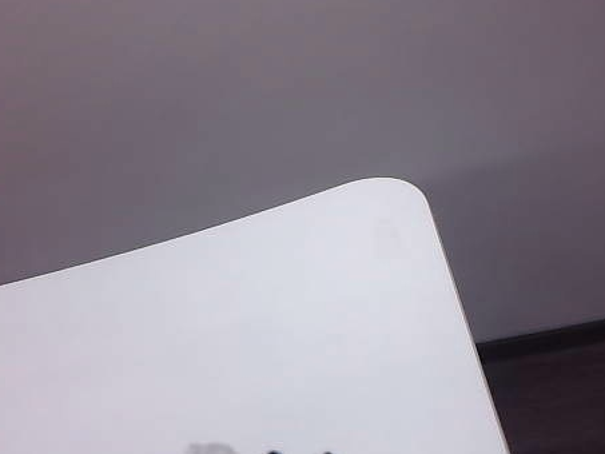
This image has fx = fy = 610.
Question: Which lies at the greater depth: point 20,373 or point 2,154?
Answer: point 2,154

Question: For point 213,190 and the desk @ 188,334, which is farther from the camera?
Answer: point 213,190

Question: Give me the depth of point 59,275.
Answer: about 50.2 centimetres

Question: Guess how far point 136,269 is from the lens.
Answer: about 47.8 centimetres

